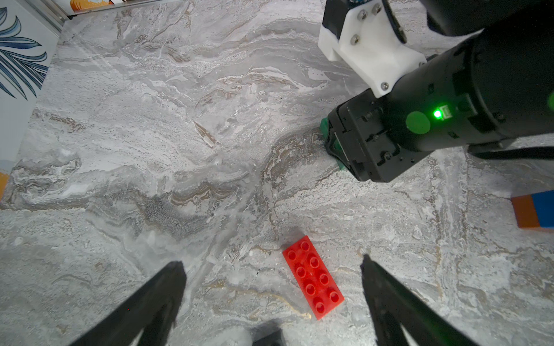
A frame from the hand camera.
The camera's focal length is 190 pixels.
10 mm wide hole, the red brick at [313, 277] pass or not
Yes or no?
no
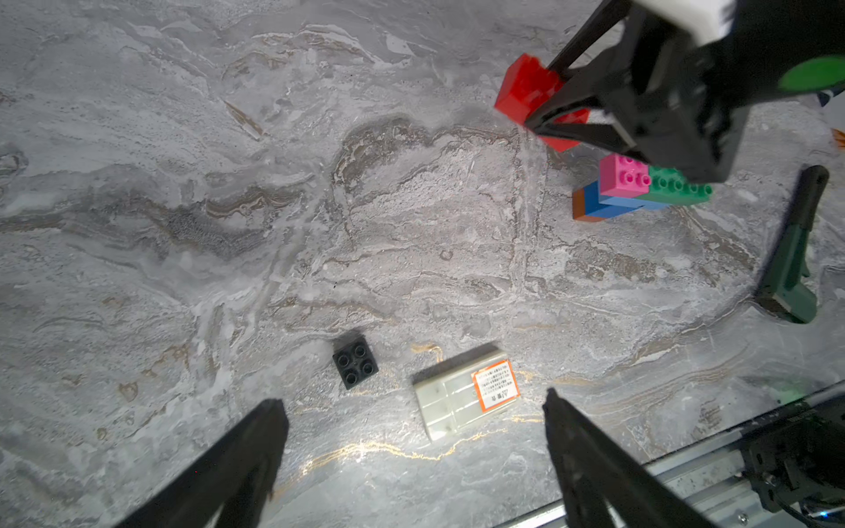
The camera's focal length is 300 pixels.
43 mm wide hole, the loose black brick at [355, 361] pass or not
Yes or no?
yes
